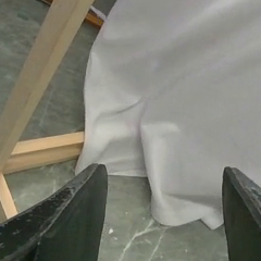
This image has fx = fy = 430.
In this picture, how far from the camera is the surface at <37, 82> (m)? 0.344 meters.
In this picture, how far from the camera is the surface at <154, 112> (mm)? 469 millimeters.
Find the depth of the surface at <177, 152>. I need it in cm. 47.0 centimeters.
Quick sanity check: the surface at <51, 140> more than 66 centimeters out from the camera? No.
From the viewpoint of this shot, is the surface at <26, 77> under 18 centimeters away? No.
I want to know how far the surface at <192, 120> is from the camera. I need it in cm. 44.6 centimeters.
